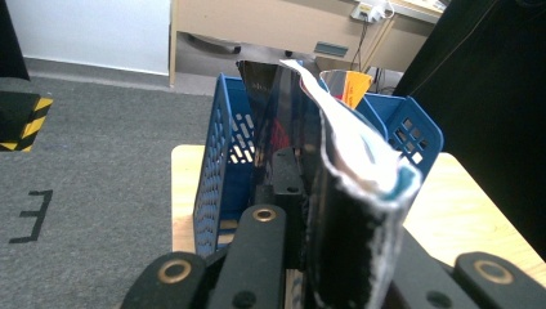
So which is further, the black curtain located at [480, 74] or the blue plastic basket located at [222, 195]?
black curtain
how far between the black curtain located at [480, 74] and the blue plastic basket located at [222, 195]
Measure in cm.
177.7
